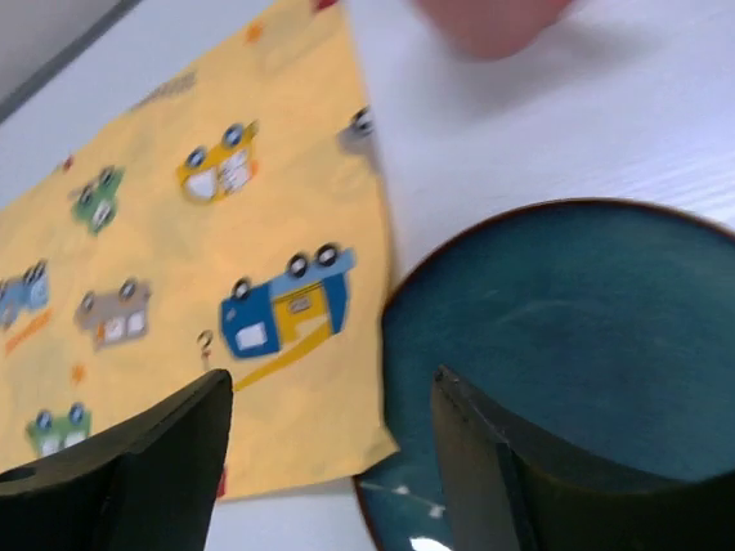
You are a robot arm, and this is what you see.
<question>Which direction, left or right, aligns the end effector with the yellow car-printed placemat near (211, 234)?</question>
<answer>left</answer>
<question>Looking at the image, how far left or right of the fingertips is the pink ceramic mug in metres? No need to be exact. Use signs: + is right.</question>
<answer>0.08</answer>
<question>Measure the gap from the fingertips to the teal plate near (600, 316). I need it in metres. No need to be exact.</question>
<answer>0.14</answer>
